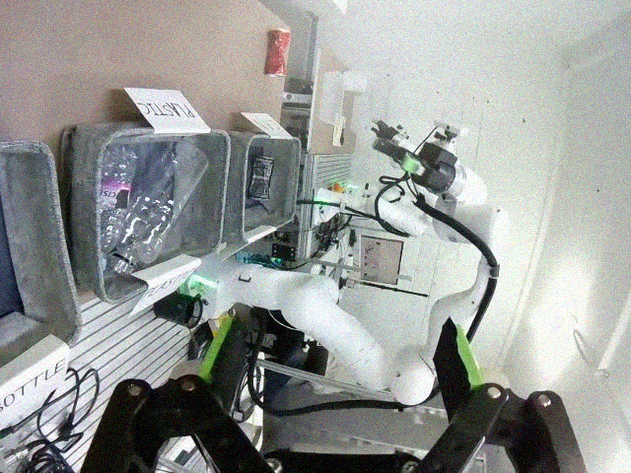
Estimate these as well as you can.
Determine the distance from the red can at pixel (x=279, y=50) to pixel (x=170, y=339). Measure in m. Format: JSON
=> {"answer_m": 0.830}
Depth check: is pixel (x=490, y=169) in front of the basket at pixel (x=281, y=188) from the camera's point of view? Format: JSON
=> {"answer": false}
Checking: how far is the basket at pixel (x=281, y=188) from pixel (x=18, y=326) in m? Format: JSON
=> {"answer_m": 0.734}
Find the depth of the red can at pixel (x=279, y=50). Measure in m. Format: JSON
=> {"answer_m": 0.824}
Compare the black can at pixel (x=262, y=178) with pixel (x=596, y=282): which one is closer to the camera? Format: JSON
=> {"answer": "black can at pixel (x=262, y=178)"}
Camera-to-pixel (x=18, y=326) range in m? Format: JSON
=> {"answer_m": 0.310}
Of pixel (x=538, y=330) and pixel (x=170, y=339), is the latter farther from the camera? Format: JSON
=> {"answer": false}
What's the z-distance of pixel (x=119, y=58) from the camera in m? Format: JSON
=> {"answer_m": 0.422}
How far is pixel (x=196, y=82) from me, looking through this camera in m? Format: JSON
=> {"answer_m": 0.619}
